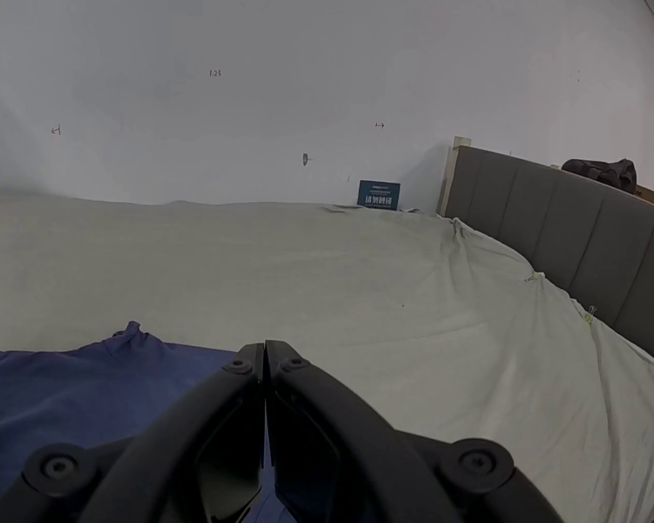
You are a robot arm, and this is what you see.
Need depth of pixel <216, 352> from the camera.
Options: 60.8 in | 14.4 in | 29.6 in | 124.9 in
14.4 in
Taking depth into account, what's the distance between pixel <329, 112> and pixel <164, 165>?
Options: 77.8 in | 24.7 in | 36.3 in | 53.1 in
24.7 in
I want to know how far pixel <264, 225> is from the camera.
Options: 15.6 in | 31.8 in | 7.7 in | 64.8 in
31.8 in
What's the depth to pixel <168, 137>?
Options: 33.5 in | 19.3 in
33.5 in
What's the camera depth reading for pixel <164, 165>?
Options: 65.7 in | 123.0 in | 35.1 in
35.1 in
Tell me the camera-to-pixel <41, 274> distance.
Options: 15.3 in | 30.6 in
15.3 in
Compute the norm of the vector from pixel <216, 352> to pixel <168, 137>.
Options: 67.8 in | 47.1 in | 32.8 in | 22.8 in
32.8 in
